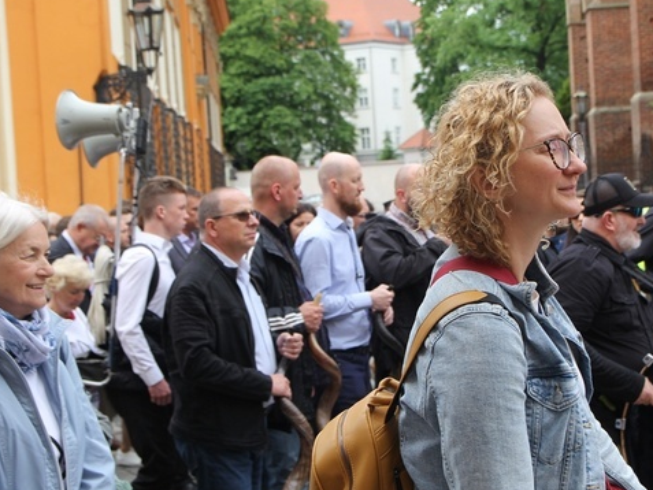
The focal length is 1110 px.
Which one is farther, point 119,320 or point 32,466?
point 119,320

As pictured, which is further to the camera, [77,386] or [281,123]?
[281,123]

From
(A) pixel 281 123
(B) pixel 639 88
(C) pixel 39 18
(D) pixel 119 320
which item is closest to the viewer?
(D) pixel 119 320

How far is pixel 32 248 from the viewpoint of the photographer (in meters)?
3.53

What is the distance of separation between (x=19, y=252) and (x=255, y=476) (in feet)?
7.53

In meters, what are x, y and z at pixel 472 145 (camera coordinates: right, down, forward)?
(0.31, -0.21, 2.34)

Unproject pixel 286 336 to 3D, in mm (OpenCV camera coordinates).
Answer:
(-202, 463, 5676)

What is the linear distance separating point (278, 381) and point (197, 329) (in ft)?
1.58

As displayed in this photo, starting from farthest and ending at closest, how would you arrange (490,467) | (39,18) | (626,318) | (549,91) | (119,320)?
(39,18)
(119,320)
(626,318)
(549,91)
(490,467)

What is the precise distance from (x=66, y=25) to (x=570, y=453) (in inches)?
463

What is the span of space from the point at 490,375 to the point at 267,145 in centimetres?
6256

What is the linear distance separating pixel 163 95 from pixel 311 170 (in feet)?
125

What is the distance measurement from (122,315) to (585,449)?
189 inches

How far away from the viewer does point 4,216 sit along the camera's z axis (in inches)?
138

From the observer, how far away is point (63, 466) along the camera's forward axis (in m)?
3.48

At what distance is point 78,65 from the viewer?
13.1 metres

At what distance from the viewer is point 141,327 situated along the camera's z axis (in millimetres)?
6824

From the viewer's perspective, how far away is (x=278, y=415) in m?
5.73

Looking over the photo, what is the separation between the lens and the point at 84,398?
3.76 m

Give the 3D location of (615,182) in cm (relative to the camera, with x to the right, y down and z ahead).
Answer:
(146, -31, 556)

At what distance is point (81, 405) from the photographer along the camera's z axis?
370cm

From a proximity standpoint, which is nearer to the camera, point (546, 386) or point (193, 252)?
point (546, 386)

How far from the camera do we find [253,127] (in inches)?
2540
